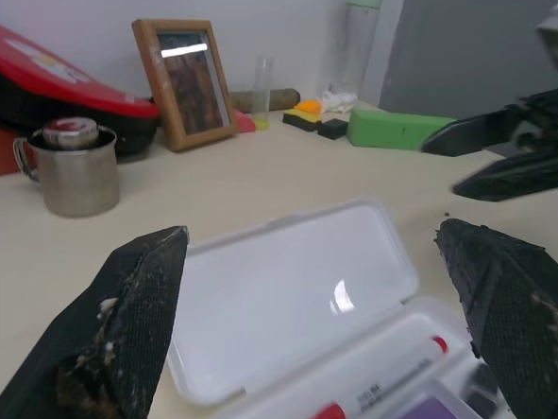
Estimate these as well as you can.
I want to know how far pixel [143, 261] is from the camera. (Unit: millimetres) Its depth is about 74 millimetres.
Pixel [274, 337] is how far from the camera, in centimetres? Maybe 24.0 centimetres.
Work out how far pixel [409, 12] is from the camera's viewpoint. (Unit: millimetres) It's roughly 913 millimetres from the lens.
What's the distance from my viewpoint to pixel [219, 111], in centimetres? It's 60.6 centimetres away.
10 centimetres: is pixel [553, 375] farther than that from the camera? No.
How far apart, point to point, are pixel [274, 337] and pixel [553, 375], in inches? 7.6 inches or so.
